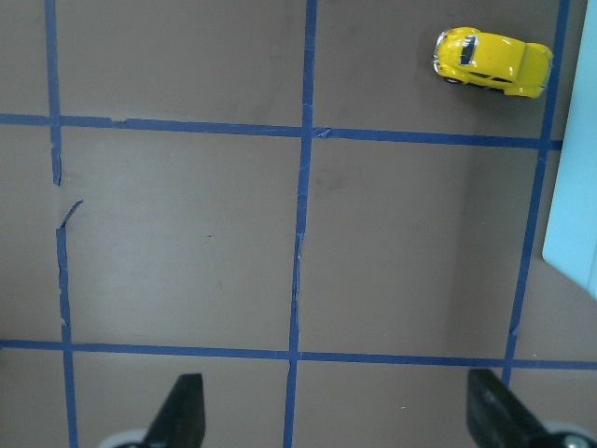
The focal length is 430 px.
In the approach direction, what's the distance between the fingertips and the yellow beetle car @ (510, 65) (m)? Roughly 0.239 metres
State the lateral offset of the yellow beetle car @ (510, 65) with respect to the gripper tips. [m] Right: 0.171 metres
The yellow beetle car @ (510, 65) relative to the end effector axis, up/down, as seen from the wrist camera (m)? Up: 0.171 metres
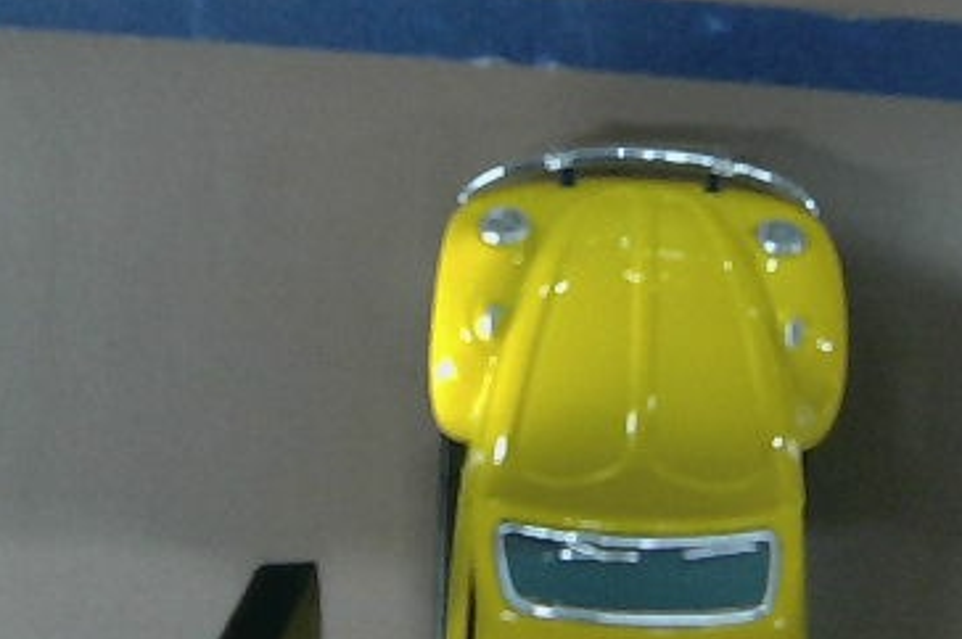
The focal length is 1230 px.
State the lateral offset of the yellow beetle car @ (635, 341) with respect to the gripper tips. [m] Left: 0.005 metres
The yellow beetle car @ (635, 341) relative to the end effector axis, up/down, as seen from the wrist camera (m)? Up: 0.041 metres
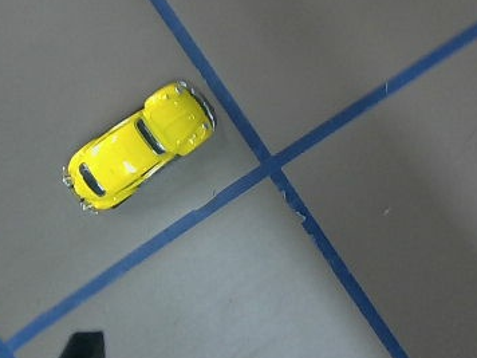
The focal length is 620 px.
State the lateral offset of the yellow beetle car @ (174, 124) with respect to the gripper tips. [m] Left: 0.060 metres
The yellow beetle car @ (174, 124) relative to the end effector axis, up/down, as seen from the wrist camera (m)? Up: 0.027 metres
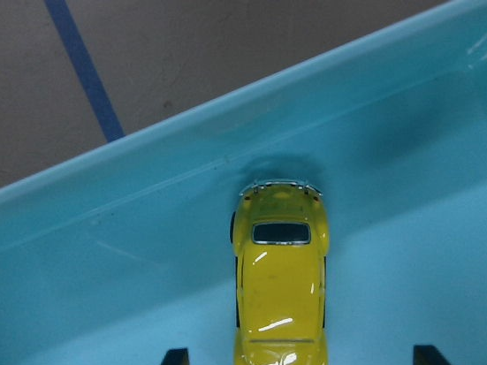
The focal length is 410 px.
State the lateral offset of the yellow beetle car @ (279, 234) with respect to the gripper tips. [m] Left: 0.007 metres
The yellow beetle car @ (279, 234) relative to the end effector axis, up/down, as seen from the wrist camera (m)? Up: 0.045 metres
